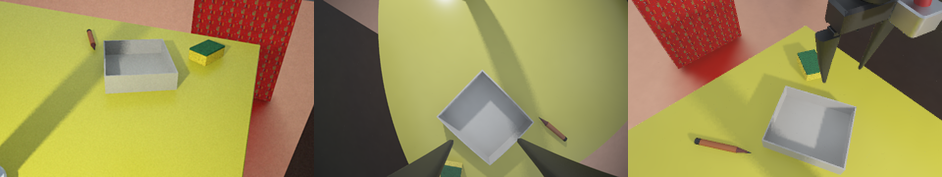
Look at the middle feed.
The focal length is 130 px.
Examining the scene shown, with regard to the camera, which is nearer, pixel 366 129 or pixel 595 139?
pixel 595 139

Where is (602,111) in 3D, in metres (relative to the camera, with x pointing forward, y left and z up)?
(0.354, -0.536, -0.095)

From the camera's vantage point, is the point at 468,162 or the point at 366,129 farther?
the point at 366,129

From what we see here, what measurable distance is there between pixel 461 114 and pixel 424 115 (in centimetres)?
11.3

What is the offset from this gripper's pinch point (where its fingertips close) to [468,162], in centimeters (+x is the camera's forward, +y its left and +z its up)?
(24.4, 2.3, -17.2)

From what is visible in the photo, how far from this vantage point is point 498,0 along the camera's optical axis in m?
0.381

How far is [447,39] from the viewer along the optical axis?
0.381 metres

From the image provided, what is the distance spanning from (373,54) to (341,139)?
0.510 metres

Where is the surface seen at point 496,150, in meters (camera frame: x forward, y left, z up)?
(0.362, -0.076, -0.181)

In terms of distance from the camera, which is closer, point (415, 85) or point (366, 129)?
point (415, 85)

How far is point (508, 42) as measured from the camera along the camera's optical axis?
1.230 feet

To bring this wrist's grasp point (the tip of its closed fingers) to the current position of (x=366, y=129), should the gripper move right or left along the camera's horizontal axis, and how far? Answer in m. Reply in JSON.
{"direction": "left", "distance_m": 0.475}

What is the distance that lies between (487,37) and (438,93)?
22.0 cm

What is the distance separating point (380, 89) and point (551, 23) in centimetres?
86.7

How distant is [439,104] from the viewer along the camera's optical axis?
14.80 inches

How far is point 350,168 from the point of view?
27.8cm

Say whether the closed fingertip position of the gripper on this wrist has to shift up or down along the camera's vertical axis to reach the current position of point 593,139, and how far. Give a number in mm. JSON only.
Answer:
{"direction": "down", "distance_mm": 155}

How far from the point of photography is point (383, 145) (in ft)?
1.701

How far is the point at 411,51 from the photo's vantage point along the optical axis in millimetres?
384

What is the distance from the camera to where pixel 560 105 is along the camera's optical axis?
363mm

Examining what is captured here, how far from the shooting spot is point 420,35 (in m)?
0.385

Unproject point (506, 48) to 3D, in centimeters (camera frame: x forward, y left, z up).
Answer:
(37.5, -10.5, 11.7)

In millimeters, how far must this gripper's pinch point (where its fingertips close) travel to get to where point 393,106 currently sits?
370

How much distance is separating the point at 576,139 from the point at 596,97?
18.5 cm

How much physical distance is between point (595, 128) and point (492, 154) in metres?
0.438
